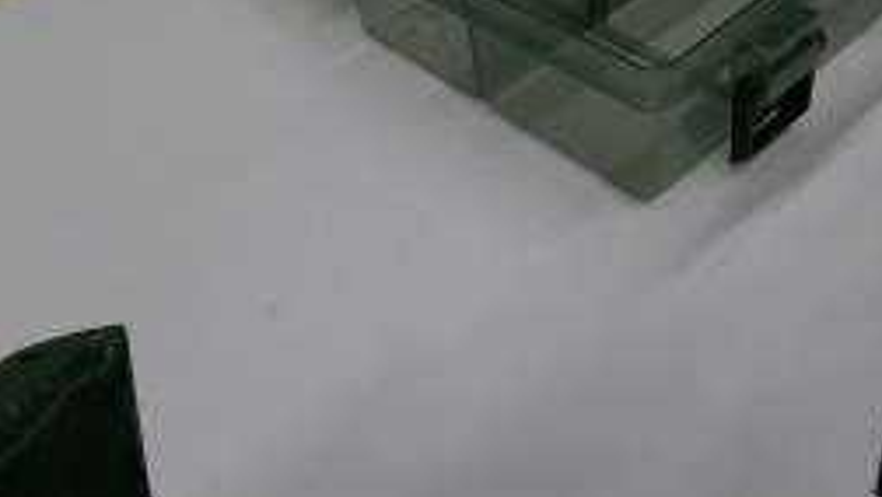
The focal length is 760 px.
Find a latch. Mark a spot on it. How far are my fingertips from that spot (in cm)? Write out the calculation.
Where the fingertips would meet: at (525, 363), depth ≈ 11.2 cm
Latch: at (775, 61), depth ≈ 17.4 cm
Ahead = object depth − fingertip depth = 17.4 − 11.2 = 6.2 cm
Right of the fingertips ≈ 6.3 cm
Down from the fingertips ≈ -6.9 cm
Distance = √(ahead² + right² + down²) = √(6.2² + 6.3² + (-6.9)²) = 11.2 cm
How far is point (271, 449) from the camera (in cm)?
17.2
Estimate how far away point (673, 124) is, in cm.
17.8
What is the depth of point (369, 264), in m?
0.20
